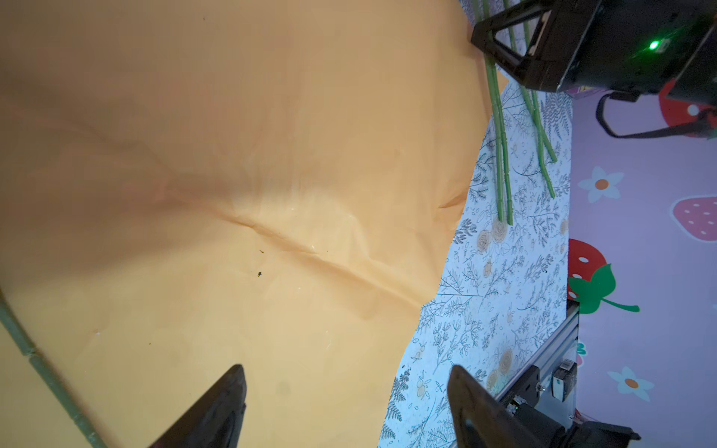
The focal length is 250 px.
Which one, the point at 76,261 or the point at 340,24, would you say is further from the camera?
the point at 340,24

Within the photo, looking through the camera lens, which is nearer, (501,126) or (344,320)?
(344,320)

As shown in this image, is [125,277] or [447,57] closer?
[125,277]

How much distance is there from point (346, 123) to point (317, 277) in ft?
0.378

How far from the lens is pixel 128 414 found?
14.1 cm

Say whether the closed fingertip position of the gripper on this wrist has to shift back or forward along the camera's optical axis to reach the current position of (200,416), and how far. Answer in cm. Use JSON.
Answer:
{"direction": "back", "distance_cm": 2.7}

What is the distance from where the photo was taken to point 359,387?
0.754 ft

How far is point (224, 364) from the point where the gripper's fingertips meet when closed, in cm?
11.2

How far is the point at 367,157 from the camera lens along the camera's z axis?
0.209 m

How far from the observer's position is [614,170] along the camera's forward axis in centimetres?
43.6

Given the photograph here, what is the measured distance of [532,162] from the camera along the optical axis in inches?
14.40

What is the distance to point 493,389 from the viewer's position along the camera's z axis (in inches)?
14.63

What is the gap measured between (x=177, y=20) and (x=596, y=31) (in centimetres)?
27.5

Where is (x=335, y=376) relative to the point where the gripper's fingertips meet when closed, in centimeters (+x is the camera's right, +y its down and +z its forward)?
(-1.0, 6.3, 12.0)

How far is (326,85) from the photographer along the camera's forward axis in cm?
18.4

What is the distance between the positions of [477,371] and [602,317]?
0.378 meters

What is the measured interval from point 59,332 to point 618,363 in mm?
812

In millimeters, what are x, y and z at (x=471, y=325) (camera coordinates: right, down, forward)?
(159, 111, 322)

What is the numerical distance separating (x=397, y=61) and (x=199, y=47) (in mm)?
153

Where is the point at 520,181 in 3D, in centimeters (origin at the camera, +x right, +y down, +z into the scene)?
(24.4, -7.0, 35.3)

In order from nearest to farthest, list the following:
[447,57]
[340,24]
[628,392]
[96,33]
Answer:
[96,33] → [340,24] → [447,57] → [628,392]

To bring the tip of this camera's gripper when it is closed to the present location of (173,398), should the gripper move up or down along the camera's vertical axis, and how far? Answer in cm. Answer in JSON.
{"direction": "down", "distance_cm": 4.2}

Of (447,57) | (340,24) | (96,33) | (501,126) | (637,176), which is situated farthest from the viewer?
(637,176)

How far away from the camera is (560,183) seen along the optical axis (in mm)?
424

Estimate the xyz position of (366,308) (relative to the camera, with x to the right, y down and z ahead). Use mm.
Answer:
(16, 63, 224)

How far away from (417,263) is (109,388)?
234mm

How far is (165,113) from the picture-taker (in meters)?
0.136
